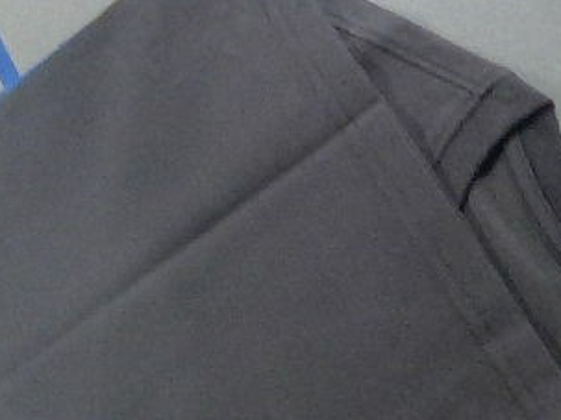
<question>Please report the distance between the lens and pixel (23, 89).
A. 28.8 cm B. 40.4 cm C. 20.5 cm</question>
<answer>B</answer>
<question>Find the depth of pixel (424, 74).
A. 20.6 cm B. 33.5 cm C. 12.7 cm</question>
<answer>B</answer>
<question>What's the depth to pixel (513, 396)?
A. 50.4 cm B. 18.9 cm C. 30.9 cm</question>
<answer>C</answer>
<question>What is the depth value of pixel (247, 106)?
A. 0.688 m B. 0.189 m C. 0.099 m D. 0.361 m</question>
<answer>D</answer>
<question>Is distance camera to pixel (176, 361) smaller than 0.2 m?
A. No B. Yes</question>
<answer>A</answer>
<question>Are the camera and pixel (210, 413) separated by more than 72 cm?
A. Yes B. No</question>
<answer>B</answer>
